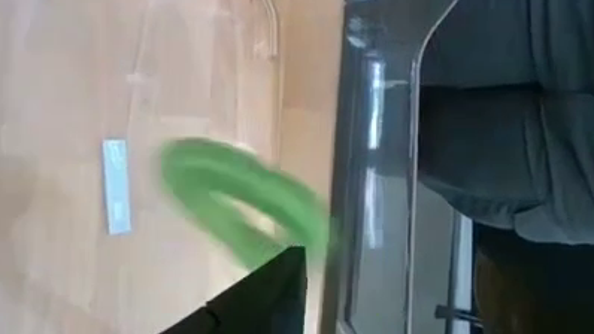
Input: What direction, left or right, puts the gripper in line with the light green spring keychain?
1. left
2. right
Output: 1
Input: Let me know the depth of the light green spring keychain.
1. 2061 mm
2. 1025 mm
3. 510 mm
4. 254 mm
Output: 4
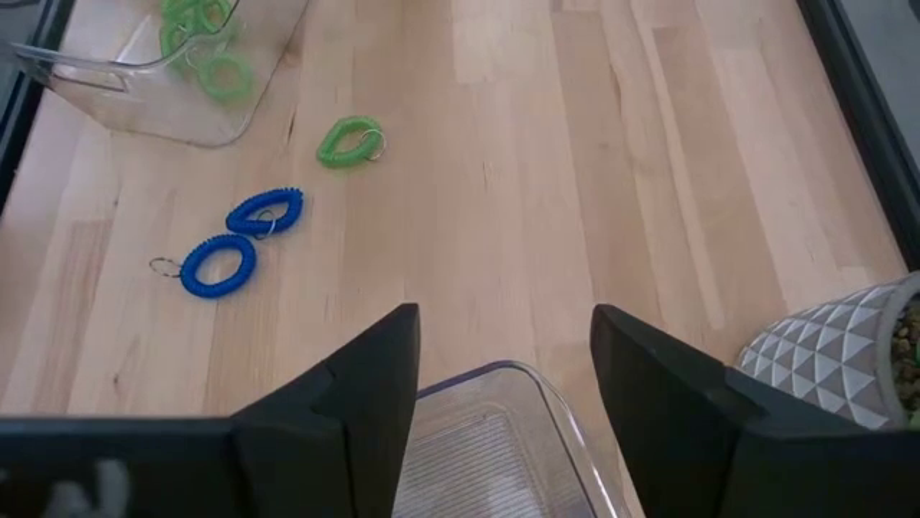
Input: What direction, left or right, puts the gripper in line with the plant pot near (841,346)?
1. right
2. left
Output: 1
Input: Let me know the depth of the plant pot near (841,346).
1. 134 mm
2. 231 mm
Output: 2
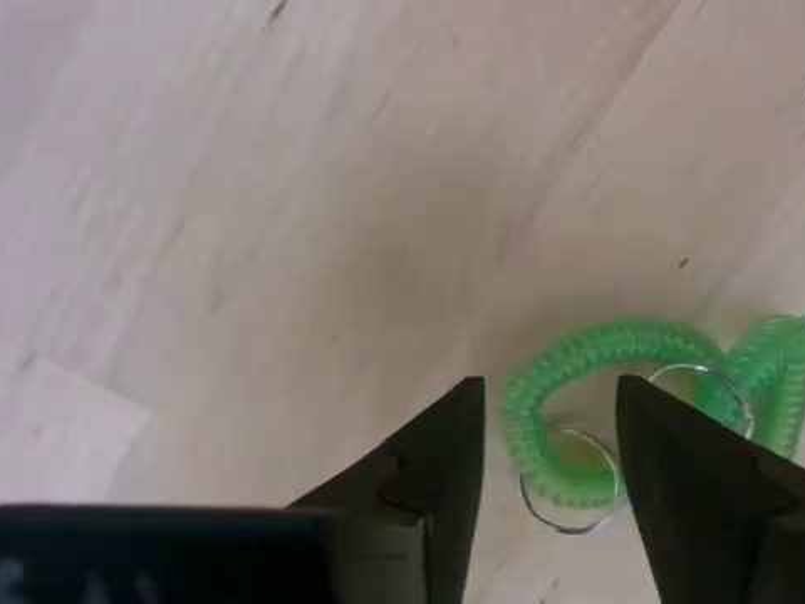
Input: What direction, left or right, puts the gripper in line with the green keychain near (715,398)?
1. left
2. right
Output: 2
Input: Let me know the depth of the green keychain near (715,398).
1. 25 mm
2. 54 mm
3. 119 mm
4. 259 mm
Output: 3
